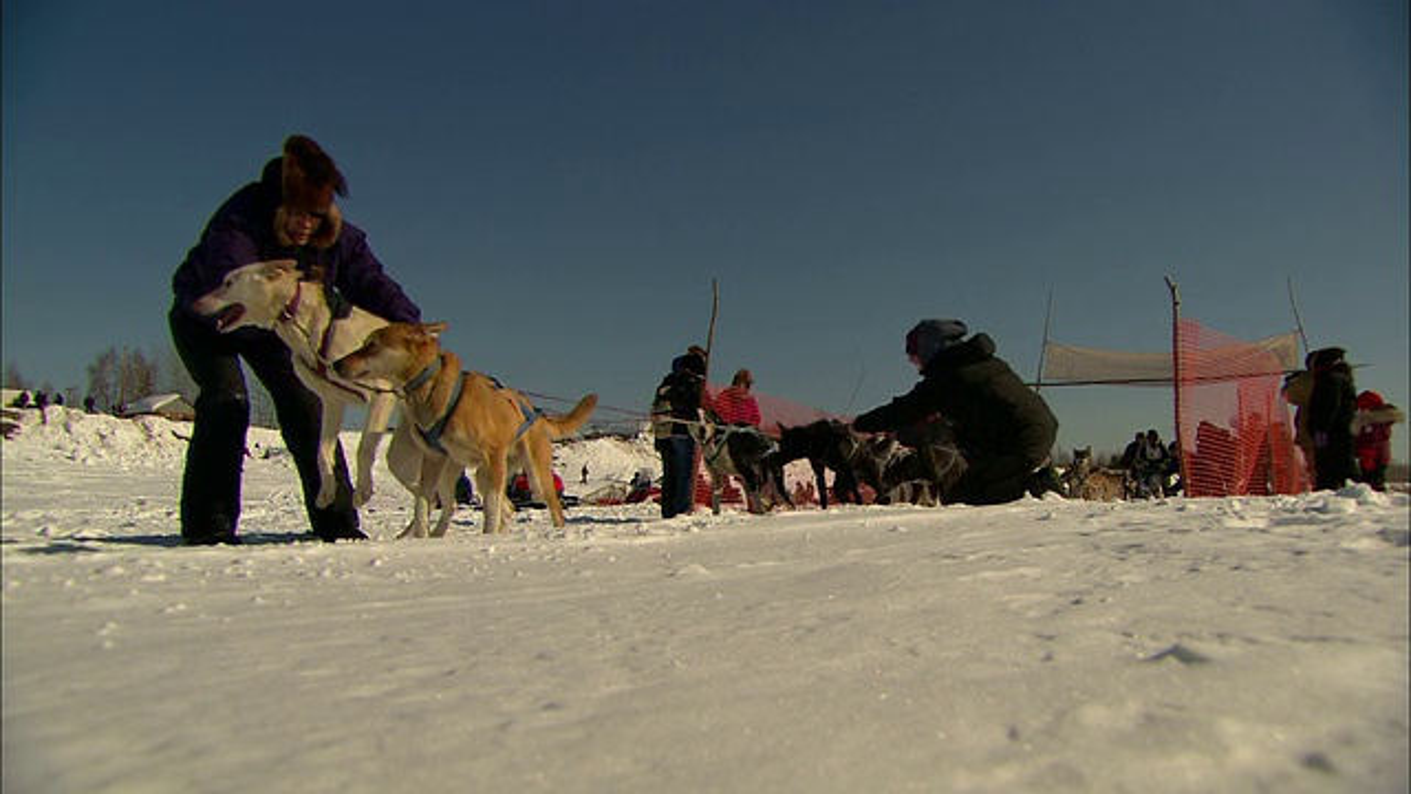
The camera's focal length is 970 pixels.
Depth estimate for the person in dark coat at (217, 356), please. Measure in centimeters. Around 327.6 cm
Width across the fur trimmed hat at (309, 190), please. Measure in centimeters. Around 20.7 cm
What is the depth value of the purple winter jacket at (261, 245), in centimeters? Around 332.6 cm
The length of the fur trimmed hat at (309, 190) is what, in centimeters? Around 36.3 cm
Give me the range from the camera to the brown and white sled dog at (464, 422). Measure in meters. Around 3.989 m
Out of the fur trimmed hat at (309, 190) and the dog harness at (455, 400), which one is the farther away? The dog harness
